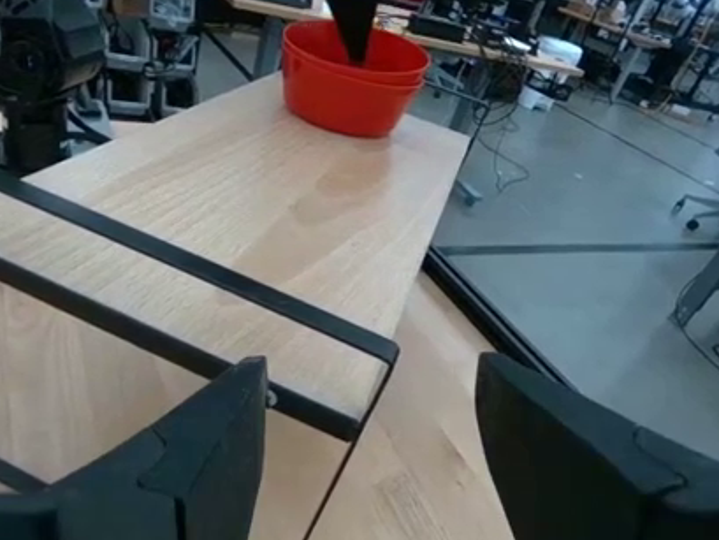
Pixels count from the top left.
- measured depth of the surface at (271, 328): 0.2 m.
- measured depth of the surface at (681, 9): 4.9 m.
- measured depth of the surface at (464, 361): 0.5 m.
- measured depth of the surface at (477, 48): 2.6 m.
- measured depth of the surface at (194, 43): 2.0 m.
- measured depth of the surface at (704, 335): 2.6 m.
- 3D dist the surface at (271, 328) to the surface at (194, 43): 2.0 m.
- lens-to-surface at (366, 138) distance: 0.5 m.
